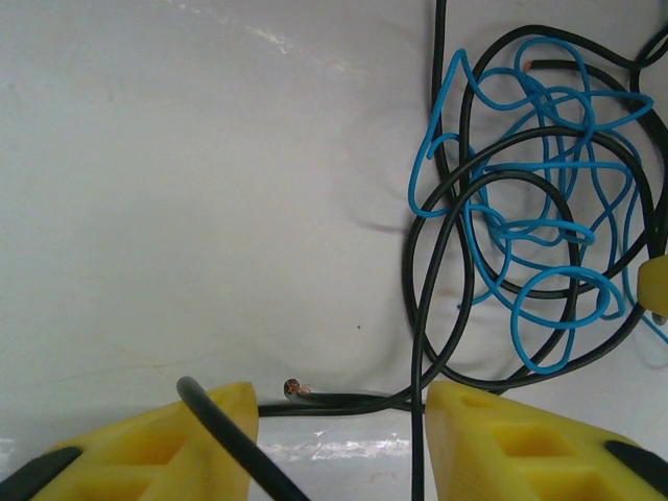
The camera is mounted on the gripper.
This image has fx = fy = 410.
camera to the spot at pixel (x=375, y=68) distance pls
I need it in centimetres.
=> 12.8 cm
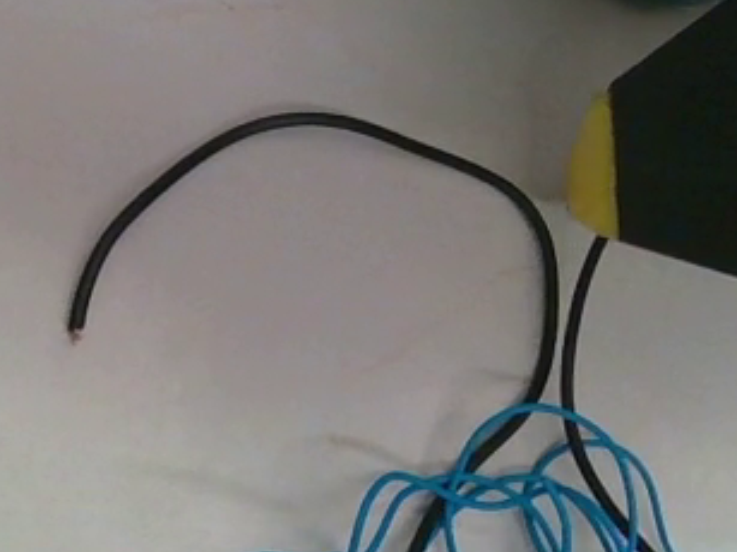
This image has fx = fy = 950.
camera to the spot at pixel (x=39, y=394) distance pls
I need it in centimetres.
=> 17.8 cm
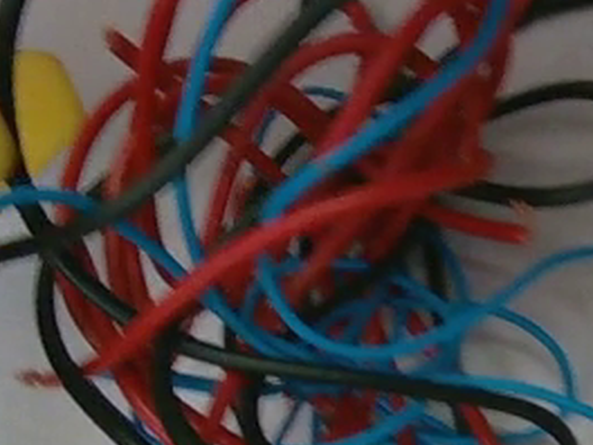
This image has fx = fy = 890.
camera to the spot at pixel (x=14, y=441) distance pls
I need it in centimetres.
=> 25.6 cm
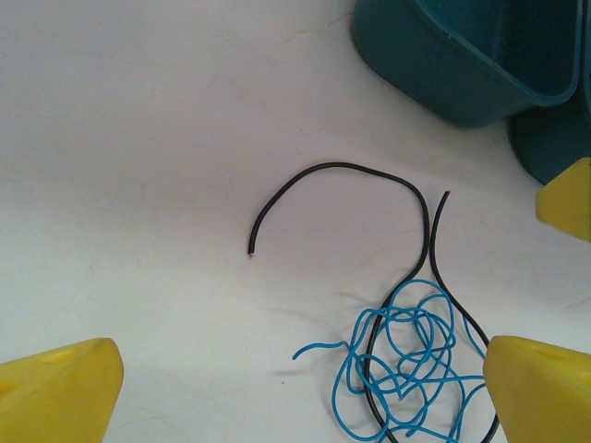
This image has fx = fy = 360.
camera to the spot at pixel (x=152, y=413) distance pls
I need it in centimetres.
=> 15.9 cm
